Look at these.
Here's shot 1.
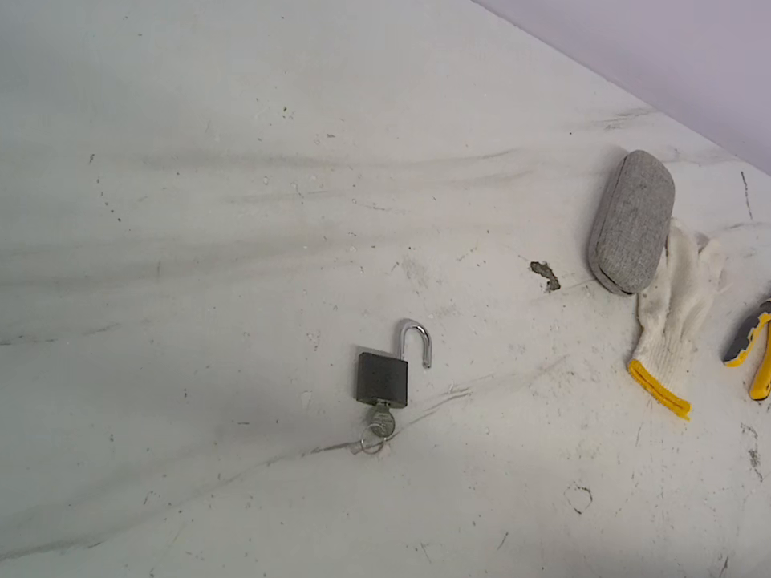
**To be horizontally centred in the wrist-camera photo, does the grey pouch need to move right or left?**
Left.

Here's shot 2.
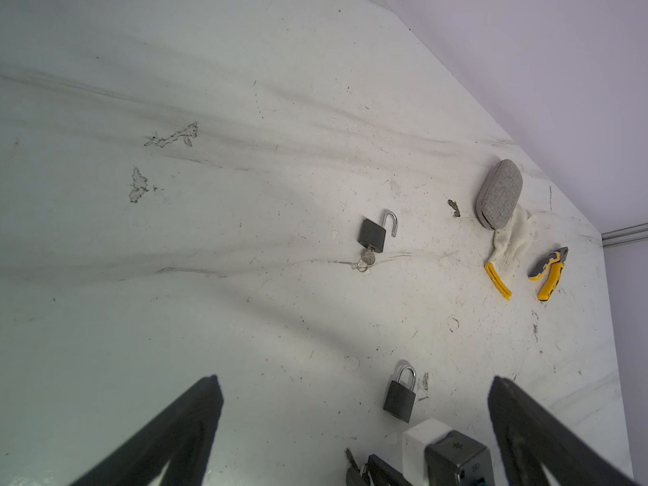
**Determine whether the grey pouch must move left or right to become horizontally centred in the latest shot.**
Left.

